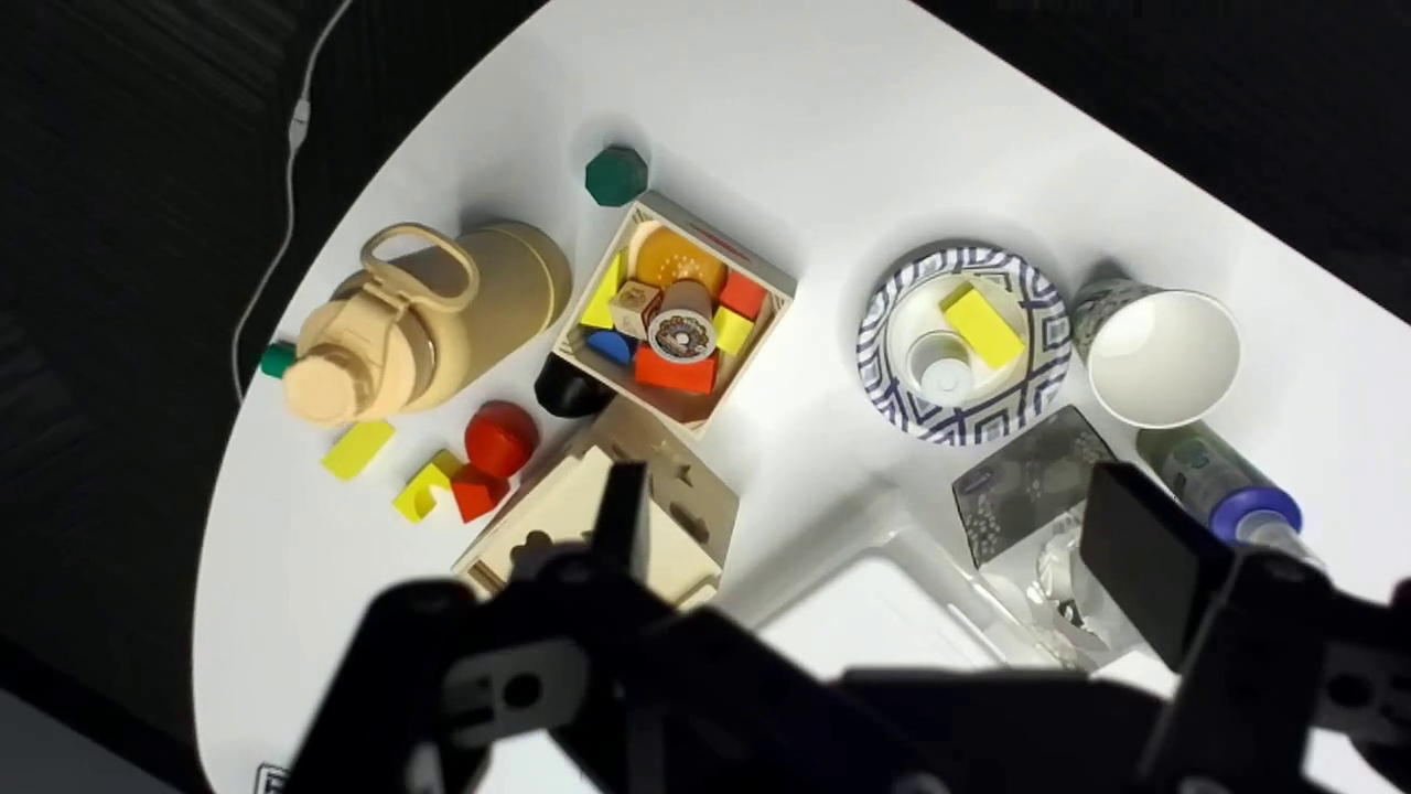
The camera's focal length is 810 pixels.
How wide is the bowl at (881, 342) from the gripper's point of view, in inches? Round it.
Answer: 6 inches
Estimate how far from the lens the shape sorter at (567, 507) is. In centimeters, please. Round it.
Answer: 54 centimeters
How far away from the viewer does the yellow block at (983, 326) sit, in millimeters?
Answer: 580 millimeters
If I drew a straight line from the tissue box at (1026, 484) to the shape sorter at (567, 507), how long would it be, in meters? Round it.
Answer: 0.33 meters
